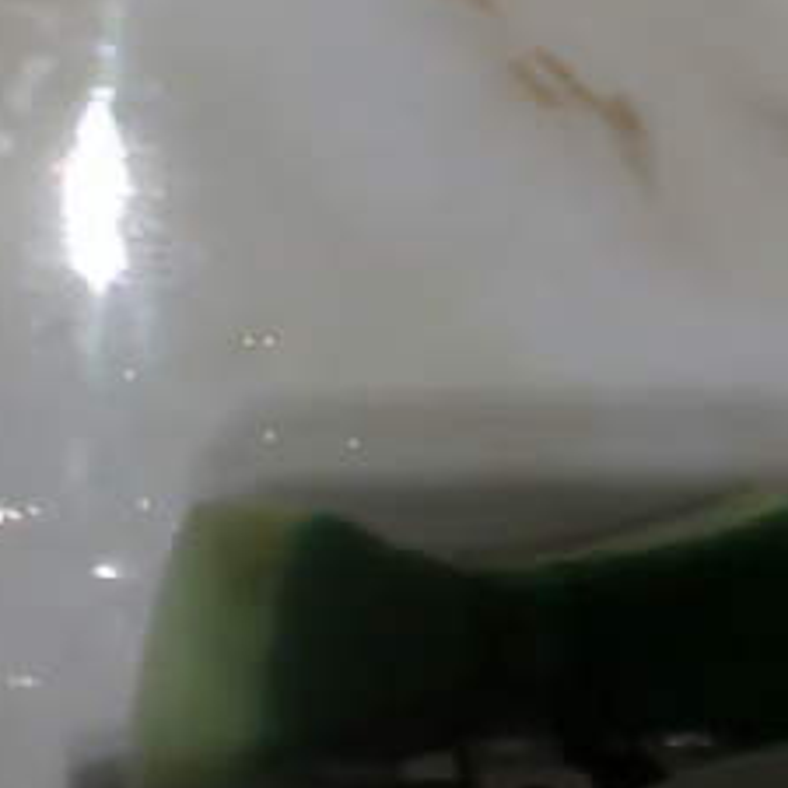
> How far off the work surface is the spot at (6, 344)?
0.0 cm
